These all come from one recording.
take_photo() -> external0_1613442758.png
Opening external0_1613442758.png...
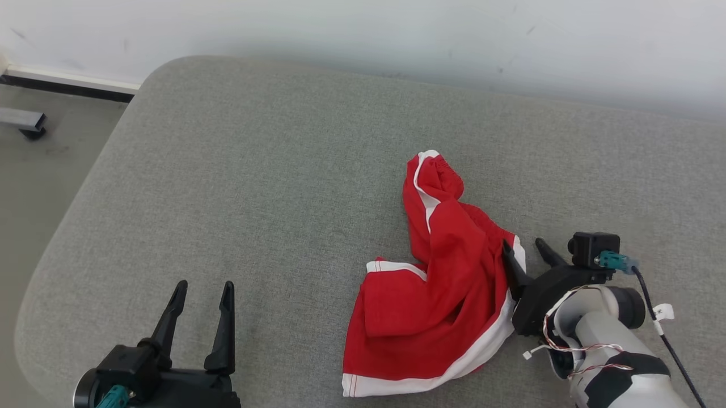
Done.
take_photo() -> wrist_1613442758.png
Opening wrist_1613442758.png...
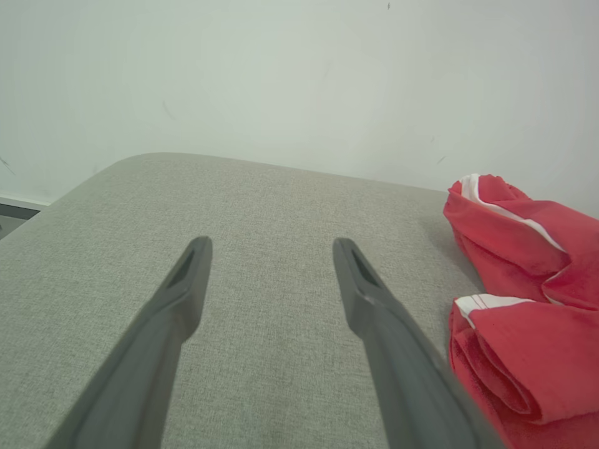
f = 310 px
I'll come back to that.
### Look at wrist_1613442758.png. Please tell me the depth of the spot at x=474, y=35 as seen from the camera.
55.1 cm

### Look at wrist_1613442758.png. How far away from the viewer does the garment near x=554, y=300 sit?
24.6 cm

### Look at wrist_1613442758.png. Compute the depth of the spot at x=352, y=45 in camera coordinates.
56.1 cm

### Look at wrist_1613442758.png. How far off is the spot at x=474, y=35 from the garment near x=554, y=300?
50.1 cm

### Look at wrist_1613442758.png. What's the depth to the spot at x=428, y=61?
57.2 cm

